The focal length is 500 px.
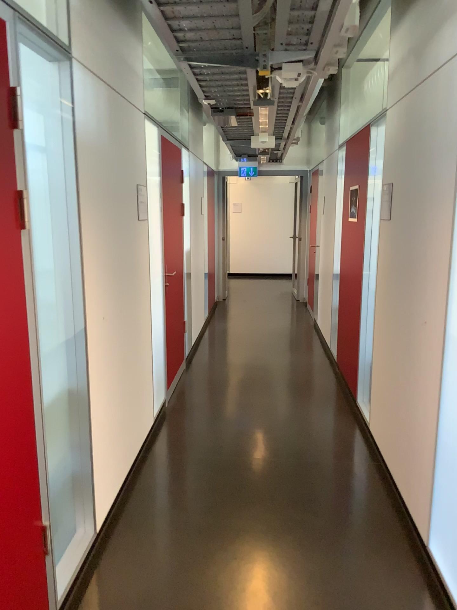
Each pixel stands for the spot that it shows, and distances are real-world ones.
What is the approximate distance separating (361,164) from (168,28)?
2234 mm

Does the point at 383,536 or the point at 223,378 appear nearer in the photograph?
the point at 383,536

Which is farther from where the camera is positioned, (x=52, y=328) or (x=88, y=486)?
(x=88, y=486)

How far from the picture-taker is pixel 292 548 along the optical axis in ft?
7.76

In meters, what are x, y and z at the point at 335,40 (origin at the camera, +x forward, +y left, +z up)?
(2.27, -0.49, 1.16)

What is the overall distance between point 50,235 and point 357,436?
2499 mm

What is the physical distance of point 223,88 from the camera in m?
3.26

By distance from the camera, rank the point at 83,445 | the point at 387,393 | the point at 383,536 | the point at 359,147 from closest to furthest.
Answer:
the point at 83,445, the point at 383,536, the point at 387,393, the point at 359,147

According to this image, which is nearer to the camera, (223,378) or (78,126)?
(78,126)

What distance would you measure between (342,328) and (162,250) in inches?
67.8

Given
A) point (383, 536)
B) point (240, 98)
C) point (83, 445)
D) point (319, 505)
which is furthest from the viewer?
point (240, 98)

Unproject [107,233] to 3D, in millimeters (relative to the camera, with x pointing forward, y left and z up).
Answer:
(2539, 606, 326)

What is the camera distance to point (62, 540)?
6.47 ft

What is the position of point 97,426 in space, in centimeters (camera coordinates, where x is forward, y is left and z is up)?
(234, 60, -60)

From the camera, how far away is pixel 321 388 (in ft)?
14.7

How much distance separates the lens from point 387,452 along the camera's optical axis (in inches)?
112

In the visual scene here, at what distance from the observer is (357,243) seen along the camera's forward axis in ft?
13.4

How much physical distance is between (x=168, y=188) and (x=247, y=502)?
248 cm

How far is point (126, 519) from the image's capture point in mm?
2568

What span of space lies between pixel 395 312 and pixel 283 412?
1490 mm

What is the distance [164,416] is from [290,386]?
1275 millimetres

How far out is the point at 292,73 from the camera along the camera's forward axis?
2752mm

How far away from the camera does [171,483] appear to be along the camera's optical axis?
2.92 m
